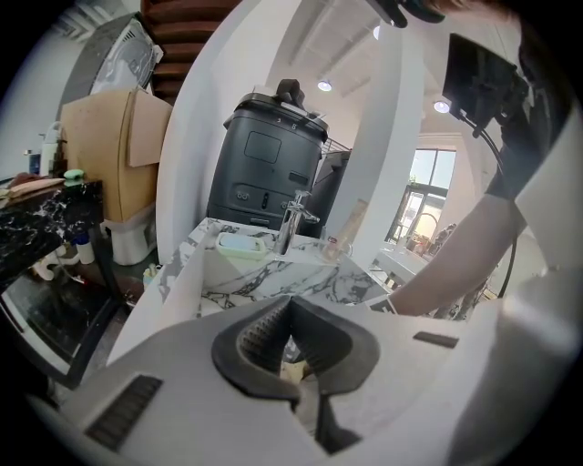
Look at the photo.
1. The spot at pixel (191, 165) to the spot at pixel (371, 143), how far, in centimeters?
86.1 cm
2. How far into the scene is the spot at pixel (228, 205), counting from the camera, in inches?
25.3 in
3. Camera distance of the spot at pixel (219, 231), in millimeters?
347 mm
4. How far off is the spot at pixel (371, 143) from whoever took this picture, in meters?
0.505 m
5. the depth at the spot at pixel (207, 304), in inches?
11.3 in
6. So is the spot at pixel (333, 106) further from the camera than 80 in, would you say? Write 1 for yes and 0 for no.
1
